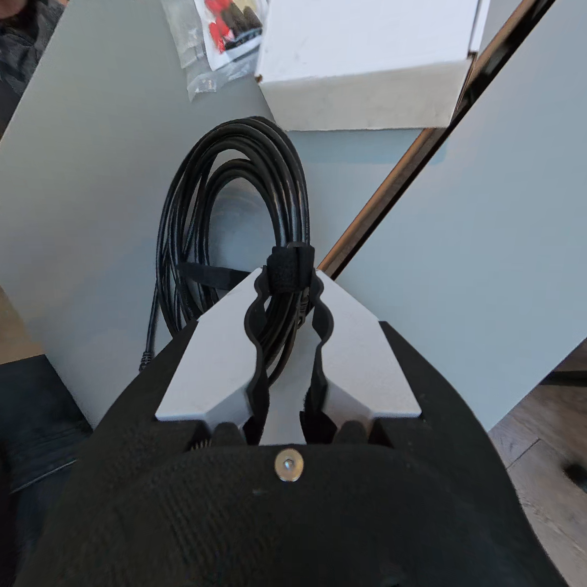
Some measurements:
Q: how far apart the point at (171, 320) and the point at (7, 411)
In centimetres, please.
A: A straight line from the point at (171, 320) to the point at (7, 411) would be 19.1 cm long.
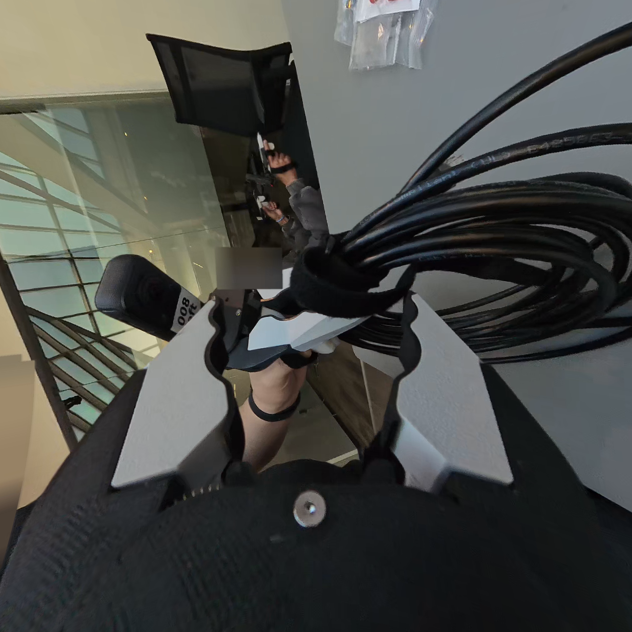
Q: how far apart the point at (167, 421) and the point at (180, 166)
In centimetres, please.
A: A straight line from the point at (167, 421) to the point at (180, 166) would be 251.1 cm long.
